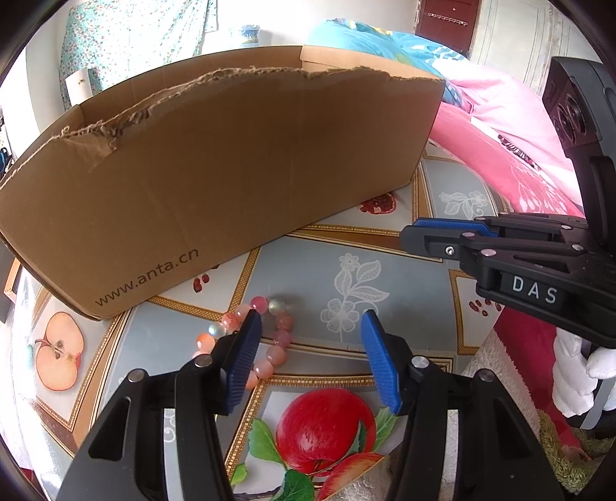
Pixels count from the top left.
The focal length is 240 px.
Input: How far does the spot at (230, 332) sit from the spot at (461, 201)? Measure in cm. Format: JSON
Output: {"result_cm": 23}
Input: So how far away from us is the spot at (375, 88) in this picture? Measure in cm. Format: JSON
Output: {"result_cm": 10}
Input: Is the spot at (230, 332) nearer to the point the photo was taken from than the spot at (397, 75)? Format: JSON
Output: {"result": true}
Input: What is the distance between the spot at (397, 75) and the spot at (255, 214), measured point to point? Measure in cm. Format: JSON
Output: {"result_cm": 18}
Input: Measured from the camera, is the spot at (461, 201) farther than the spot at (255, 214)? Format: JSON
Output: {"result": true}
